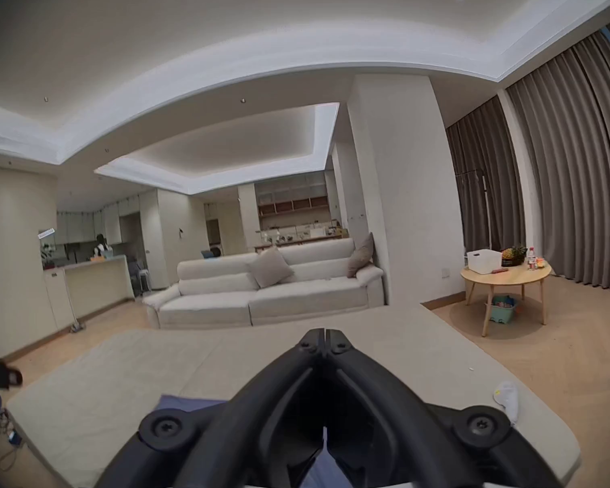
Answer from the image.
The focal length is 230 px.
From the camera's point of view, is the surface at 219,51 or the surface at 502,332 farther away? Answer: The surface at 219,51.
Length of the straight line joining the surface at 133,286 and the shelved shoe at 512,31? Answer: I can't tell, because I don't see any shelved shoe.
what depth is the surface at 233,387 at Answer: 0.68 m.
